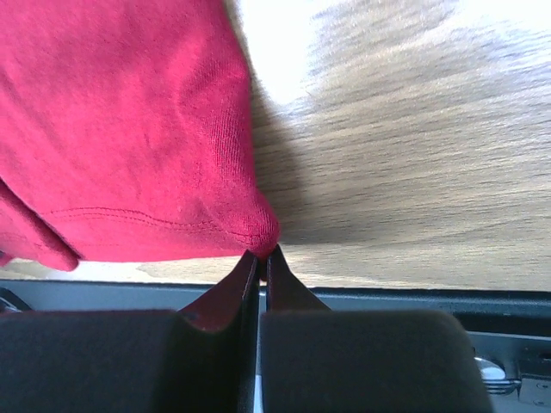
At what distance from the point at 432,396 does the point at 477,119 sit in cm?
8.5

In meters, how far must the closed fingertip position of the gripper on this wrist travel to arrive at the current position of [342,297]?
0.053

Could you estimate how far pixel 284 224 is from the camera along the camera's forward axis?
0.478 ft

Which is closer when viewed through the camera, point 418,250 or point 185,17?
point 185,17

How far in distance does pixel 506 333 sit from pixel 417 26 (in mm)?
136

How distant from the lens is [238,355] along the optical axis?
0.227 feet

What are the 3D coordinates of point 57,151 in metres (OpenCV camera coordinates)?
(-0.095, -0.024, 0.144)

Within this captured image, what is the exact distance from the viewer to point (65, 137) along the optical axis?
13.7 centimetres

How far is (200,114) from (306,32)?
4.0 cm

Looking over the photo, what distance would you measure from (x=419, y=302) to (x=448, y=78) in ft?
0.349

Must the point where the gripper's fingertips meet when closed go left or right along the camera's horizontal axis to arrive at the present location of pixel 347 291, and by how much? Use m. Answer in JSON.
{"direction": "right", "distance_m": 0.041}

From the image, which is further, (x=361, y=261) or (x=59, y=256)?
(x=59, y=256)

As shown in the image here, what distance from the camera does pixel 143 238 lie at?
0.168 m

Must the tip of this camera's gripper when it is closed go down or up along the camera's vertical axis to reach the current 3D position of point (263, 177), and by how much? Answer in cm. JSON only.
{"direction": "up", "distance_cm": 3.1}

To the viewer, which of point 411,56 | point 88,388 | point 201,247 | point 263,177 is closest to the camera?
point 88,388

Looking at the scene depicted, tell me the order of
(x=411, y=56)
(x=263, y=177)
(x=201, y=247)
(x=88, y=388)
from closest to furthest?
(x=88, y=388)
(x=411, y=56)
(x=263, y=177)
(x=201, y=247)

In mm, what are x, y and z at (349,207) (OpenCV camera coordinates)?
(27, 0, 128)

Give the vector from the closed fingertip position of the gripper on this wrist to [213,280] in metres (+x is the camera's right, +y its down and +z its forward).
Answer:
(-0.032, 0.023, 0.051)

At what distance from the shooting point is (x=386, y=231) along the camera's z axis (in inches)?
5.16

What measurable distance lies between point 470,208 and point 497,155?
2.2 centimetres

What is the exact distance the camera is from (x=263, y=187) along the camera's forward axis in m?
0.133

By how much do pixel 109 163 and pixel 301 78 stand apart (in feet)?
0.293

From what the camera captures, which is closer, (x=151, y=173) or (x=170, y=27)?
(x=170, y=27)

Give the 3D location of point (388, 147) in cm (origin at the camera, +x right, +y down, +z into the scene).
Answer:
(3.5, -1.9, 10.5)

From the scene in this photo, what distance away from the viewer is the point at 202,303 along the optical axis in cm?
8.6

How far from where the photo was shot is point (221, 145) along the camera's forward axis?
0.109 meters

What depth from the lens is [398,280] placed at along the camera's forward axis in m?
0.150
